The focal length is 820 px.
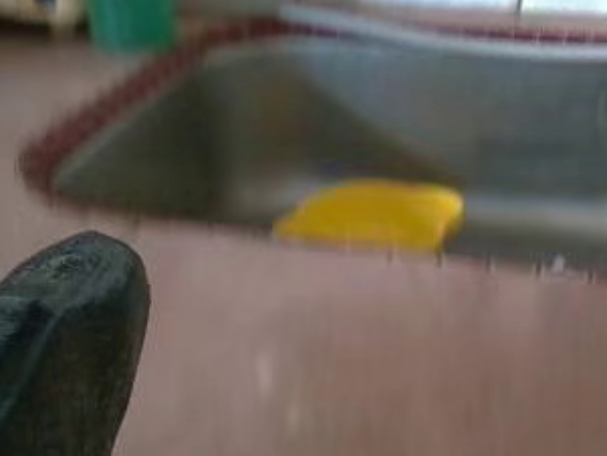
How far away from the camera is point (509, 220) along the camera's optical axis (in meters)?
0.648

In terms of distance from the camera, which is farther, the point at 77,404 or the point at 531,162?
the point at 531,162

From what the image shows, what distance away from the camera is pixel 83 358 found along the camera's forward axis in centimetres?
7.9

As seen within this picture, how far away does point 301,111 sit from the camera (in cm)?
65.9

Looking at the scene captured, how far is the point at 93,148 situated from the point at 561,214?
1.208 feet

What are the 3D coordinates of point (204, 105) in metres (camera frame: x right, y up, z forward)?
(-0.074, 0.092, 0.615)

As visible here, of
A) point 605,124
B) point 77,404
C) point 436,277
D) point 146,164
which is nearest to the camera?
point 77,404

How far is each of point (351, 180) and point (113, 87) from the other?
0.228 meters

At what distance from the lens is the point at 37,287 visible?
79 mm

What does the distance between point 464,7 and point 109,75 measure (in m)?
0.313

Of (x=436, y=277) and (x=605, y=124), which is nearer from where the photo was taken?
(x=436, y=277)

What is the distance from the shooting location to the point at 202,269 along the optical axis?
0.320 metres

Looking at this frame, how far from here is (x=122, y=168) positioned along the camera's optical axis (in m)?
0.508

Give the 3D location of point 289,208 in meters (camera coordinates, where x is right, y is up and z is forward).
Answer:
(-0.011, 0.016, 0.670)

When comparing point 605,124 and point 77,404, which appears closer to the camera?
point 77,404

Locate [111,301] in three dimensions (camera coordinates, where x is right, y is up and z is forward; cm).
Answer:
(-2.0, -0.8, 8.6)

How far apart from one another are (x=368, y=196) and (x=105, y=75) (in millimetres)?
212

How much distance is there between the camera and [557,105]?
1.998 ft

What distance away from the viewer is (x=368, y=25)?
2.057 feet

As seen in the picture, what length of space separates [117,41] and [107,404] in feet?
1.697

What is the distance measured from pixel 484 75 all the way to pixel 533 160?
8.0 cm

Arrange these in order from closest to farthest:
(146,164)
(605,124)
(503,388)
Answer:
(503,388) → (146,164) → (605,124)

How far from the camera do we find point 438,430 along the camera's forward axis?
0.775ft
